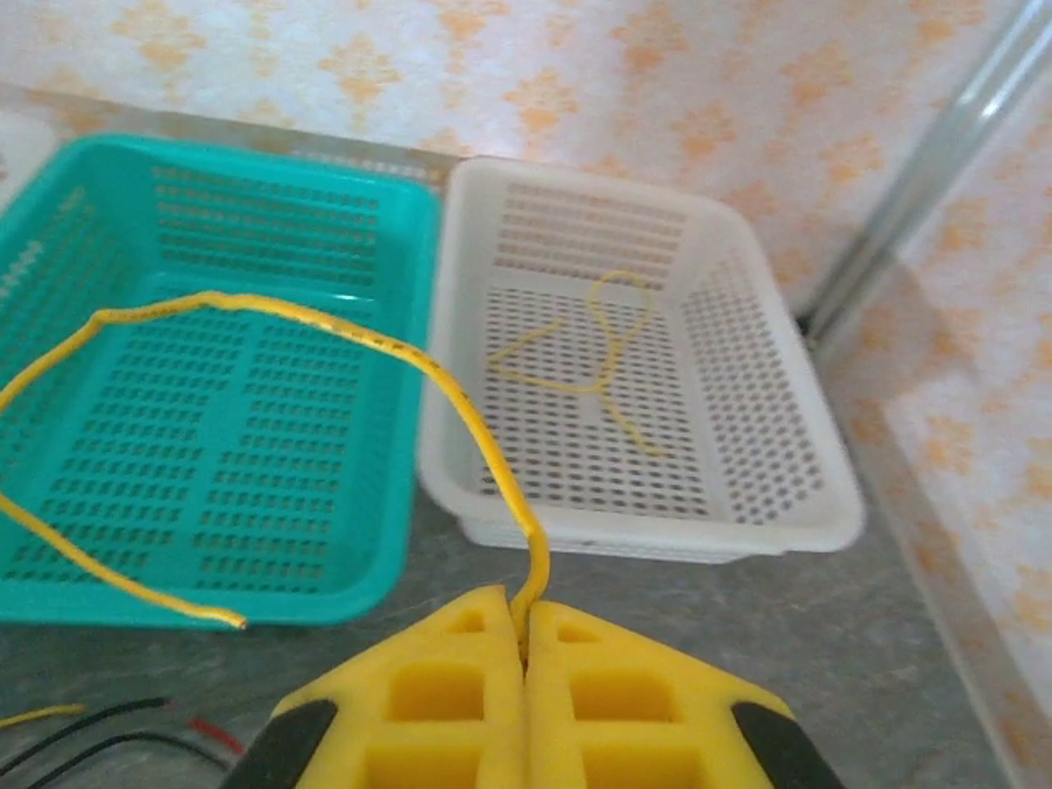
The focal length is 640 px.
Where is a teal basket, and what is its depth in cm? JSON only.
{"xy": [221, 452], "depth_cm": 42.7}
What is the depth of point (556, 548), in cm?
42.5
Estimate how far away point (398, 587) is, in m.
0.398
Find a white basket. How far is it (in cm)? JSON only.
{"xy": [717, 385], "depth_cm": 52.9}
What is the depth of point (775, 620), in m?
0.437
